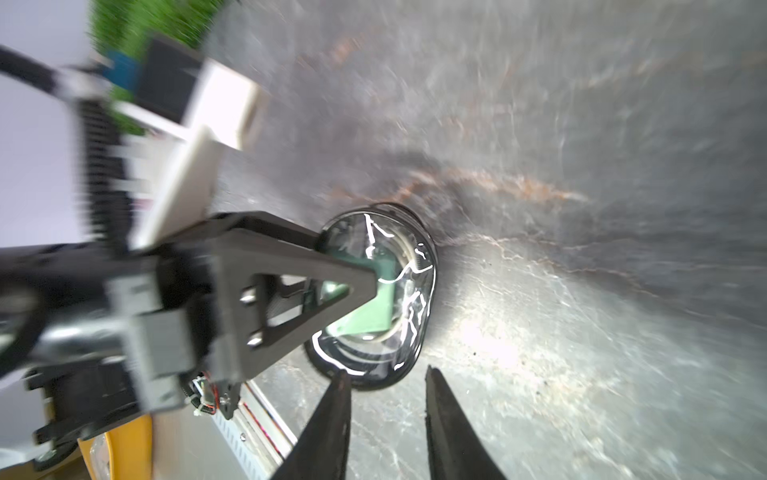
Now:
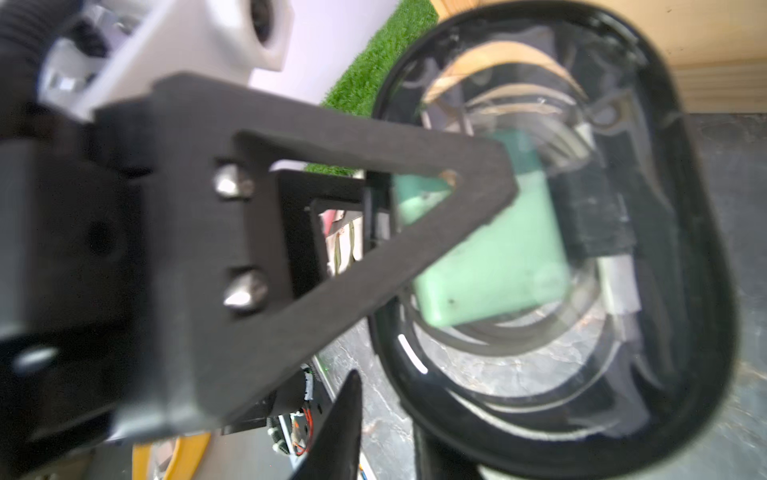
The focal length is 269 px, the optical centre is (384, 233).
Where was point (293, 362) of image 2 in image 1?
moved
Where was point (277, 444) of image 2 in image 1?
[198, 409]
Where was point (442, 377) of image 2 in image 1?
moved
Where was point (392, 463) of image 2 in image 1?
[283, 392]
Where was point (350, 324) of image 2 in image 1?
moved
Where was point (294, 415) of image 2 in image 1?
[197, 379]
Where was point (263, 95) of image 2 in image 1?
moved
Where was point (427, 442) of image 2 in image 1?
moved
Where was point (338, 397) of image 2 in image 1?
moved
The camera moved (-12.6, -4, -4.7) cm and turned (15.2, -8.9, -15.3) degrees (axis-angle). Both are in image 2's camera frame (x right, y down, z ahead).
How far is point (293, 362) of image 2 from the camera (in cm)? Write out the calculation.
Match in image 1: it moved, so can't triangulate
Estimated depth: about 5.0 cm
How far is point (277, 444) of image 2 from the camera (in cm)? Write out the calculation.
Match in image 1: (198, 409)
Lens distortion: small, but non-square pixels can throw off triangulation
Estimated depth: about 44.0 cm
